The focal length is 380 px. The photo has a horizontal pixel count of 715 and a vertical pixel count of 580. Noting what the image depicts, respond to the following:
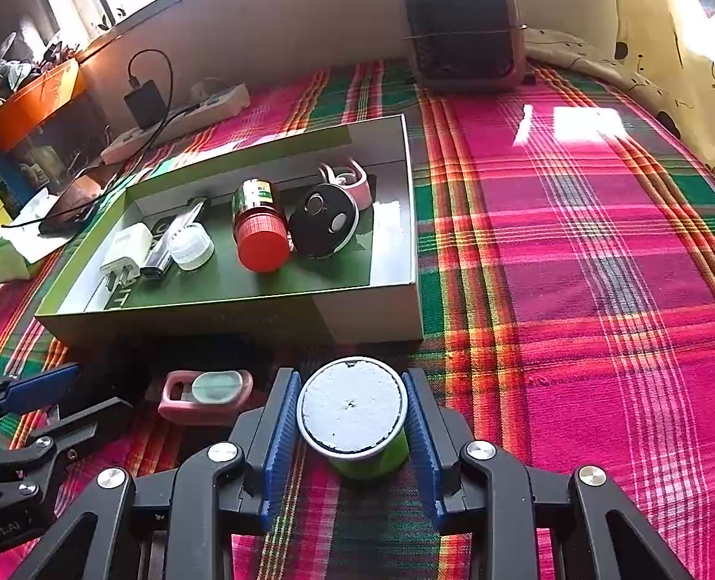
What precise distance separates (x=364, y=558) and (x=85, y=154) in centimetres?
79.5

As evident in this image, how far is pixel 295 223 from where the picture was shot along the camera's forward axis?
0.676 ft

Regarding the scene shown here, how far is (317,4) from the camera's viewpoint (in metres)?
0.424

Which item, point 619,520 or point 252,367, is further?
point 252,367

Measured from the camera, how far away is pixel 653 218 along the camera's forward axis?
0.544 ft

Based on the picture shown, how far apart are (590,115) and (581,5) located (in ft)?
0.919

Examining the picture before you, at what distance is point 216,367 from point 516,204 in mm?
180

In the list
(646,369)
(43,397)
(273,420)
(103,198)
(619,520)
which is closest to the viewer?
(619,520)

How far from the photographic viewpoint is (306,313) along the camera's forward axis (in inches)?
5.77

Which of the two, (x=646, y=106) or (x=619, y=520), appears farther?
(x=646, y=106)

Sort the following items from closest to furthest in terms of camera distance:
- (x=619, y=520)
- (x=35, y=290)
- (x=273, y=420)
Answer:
(x=619, y=520), (x=273, y=420), (x=35, y=290)

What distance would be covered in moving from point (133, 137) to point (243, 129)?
232 mm

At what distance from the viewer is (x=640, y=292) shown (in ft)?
0.459

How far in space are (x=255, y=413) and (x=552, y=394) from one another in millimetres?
105

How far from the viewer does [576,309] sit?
0.476 feet

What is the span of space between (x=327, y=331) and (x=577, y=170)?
0.192m

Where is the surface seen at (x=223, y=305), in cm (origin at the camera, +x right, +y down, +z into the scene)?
(-5.5, 0.7, 14.8)

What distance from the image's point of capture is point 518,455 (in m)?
0.114

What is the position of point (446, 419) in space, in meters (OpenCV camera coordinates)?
(0.023, 0.034, 0.093)

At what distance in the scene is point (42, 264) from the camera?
32.2 centimetres

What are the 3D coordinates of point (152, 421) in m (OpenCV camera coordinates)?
(-0.100, 0.065, 0.157)

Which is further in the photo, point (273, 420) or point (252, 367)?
point (252, 367)

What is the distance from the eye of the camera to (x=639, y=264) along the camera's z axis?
0.150m
